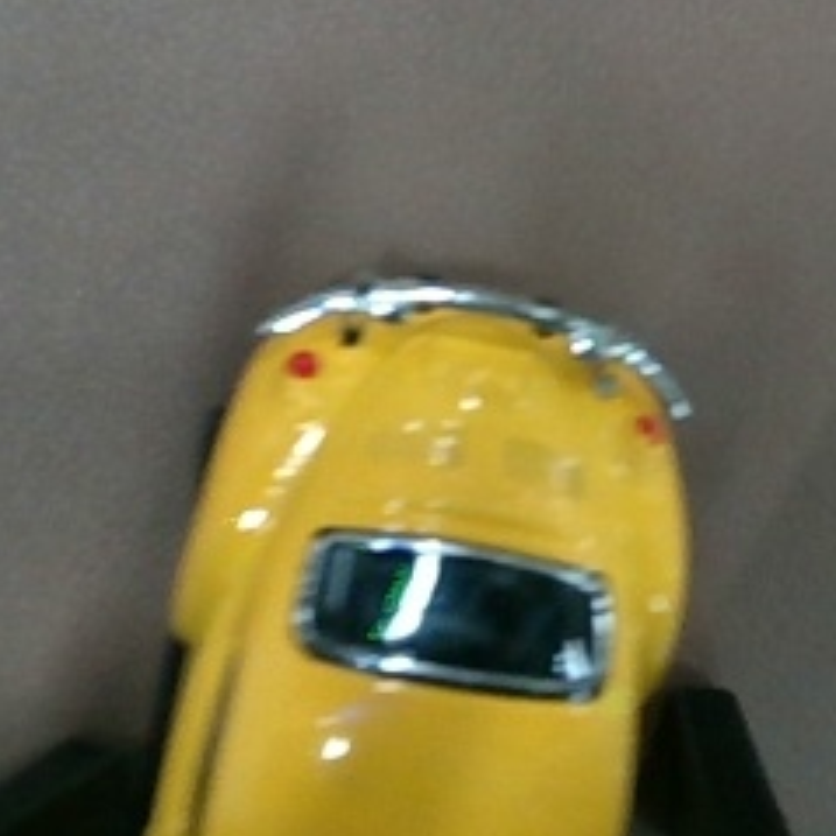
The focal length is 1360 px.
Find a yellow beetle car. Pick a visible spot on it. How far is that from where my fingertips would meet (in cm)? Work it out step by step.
Where the fingertips would meet: at (394, 748), depth ~ 16.4 cm
Yellow beetle car: at (435, 561), depth ~ 11.8 cm
Ahead = object depth - fingertip depth = 11.8 - 16.4 = -4.6 cm
Right of the fingertips ~ 0.6 cm
Down from the fingertips ~ -3.4 cm
Total distance = sqrt(ahead**2 + right**2 + down**2) = sqrt((-4.6)**2 + 0.6**2 + (-3.4)**2) = 5.8 cm
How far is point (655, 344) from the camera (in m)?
0.140
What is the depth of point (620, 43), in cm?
13.5
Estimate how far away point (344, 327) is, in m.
0.129
